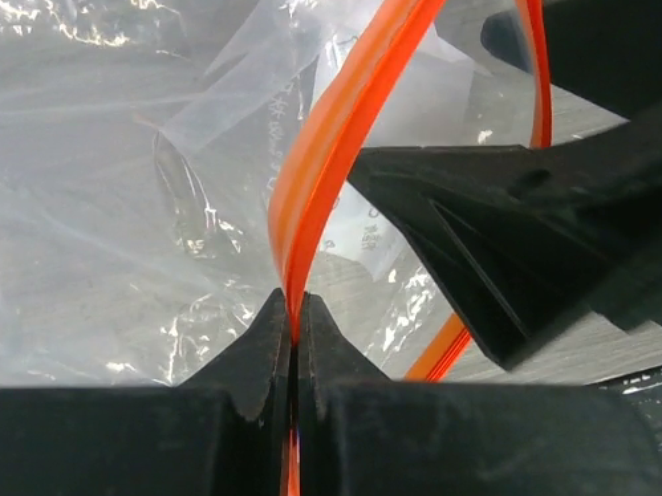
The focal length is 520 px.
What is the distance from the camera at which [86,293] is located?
0.316 m

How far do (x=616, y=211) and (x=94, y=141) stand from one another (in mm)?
285

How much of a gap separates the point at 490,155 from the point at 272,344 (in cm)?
6.7

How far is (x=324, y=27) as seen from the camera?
304 millimetres

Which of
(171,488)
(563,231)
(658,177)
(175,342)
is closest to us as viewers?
(171,488)

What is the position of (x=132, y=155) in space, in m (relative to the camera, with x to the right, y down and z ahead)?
(-0.119, -0.055, 0.305)

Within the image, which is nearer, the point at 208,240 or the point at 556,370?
the point at 208,240

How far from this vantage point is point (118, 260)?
315mm

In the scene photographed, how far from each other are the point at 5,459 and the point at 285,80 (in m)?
0.298

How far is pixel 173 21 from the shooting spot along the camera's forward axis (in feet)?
0.963

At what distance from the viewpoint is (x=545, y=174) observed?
0.347ft

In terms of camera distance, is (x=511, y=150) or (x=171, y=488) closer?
(x=171, y=488)

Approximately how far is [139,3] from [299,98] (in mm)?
106

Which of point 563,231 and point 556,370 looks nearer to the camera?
point 563,231

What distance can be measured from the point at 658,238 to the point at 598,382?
0.346 meters

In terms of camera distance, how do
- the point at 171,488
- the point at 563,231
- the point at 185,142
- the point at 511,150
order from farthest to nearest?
the point at 185,142 > the point at 511,150 > the point at 563,231 > the point at 171,488

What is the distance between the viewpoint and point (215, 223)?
32.0cm

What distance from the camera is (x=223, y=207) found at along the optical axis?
1.047 feet

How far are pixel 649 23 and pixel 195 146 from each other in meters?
0.232

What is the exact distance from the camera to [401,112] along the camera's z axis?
0.319 m

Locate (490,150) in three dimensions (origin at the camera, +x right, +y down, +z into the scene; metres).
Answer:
(0.039, -0.024, 0.130)

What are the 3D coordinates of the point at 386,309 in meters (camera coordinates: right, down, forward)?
(0.037, 0.041, 0.349)

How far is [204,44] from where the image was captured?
29.9cm
